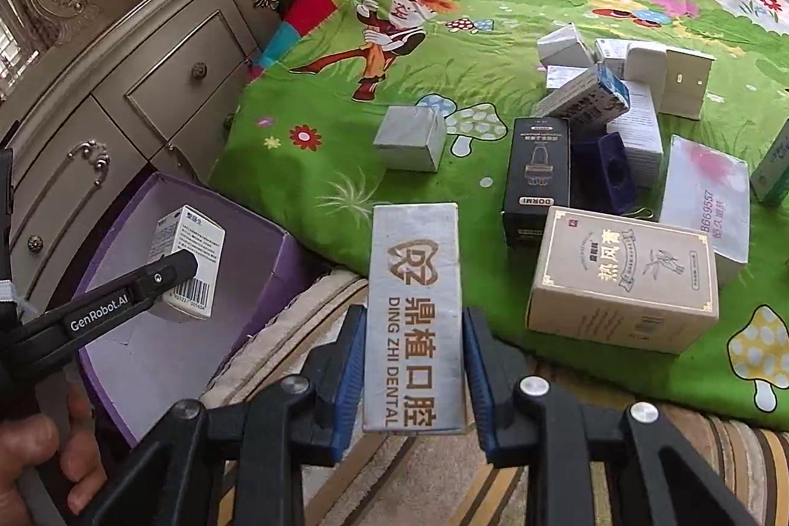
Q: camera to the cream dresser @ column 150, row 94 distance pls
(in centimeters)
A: 41.6 centimeters.
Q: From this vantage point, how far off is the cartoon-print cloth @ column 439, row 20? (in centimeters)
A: 44.9 centimeters.
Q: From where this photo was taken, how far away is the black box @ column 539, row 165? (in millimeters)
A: 217 millimeters.
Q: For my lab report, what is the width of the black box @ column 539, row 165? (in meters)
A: 0.038 meters.
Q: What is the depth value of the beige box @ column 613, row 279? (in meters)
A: 0.151 meters.
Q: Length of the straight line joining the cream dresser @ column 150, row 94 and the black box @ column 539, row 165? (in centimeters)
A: 52.3 centimeters.
